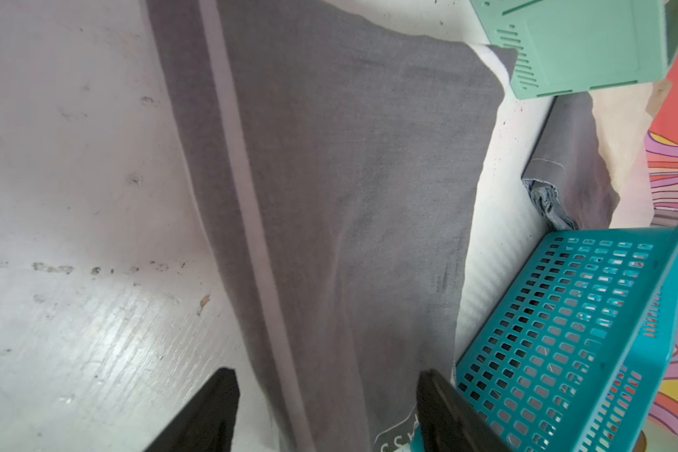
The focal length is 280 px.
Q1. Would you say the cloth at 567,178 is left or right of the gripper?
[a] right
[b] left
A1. a

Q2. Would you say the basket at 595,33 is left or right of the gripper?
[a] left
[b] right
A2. b

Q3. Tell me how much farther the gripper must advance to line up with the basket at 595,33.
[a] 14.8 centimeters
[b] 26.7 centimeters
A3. a

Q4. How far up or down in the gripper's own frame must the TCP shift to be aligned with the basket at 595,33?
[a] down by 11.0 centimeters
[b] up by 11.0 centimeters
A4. b

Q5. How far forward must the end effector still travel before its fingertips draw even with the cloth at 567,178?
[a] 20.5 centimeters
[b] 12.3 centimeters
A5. a

